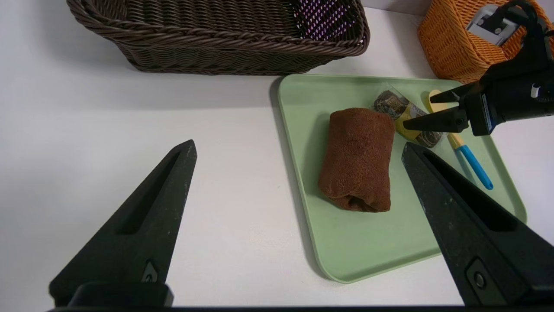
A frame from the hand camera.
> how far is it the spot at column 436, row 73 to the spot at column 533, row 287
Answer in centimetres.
roughly 53.7 centimetres
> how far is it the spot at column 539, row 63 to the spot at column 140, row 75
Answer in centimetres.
roughly 41.9 centimetres
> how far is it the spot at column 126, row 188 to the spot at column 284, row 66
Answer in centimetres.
roughly 22.8 centimetres
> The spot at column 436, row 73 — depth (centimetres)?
Close to 50.6 centimetres.
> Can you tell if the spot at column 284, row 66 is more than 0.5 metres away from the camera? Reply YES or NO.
NO
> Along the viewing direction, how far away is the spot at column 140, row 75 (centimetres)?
That's 31.8 centimetres.
